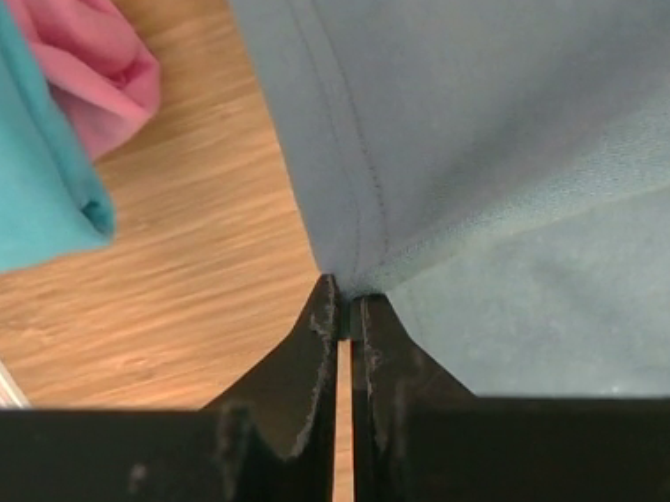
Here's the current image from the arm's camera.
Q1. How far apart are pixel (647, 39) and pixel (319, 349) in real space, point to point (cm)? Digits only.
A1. 16.3

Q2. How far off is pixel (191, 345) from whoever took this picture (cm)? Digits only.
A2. 28.5

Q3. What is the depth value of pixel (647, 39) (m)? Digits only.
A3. 0.205

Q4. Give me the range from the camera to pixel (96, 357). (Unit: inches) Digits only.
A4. 11.6

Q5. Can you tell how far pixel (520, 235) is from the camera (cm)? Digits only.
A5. 24.0

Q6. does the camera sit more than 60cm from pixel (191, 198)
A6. No

